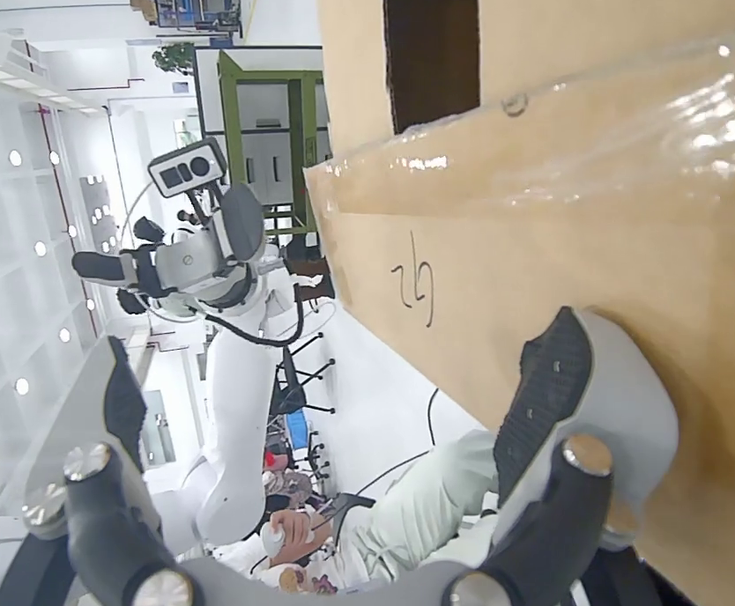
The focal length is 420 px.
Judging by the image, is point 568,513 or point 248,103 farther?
point 248,103

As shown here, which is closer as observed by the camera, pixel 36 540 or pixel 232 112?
pixel 36 540

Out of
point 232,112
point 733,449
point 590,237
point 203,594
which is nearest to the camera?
point 203,594

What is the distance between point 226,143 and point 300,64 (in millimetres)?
493

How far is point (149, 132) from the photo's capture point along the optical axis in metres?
6.207

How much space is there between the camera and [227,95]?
1.693 meters

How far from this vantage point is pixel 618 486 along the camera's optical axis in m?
0.077

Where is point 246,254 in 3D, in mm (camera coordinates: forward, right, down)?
(314, -95, -36)

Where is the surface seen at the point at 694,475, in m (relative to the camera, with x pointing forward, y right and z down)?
(0.094, 0.074, 0.039)

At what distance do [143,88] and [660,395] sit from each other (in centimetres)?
761.9

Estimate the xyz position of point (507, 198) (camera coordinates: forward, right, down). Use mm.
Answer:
(129, 41, -31)

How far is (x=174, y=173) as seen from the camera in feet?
1.227

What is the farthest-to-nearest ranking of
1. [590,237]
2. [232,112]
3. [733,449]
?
[232,112], [590,237], [733,449]

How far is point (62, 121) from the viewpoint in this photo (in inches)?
238.81

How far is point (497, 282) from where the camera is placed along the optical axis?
14.3cm

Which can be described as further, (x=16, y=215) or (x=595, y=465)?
(x=16, y=215)

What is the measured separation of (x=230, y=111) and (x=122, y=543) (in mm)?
1940

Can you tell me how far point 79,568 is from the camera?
59 mm

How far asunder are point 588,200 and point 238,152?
1927 mm

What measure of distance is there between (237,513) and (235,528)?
0.076 ft

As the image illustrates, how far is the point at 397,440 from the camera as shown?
99.36 inches

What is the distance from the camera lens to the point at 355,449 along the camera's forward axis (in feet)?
10.917

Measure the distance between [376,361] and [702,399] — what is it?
8.847 feet
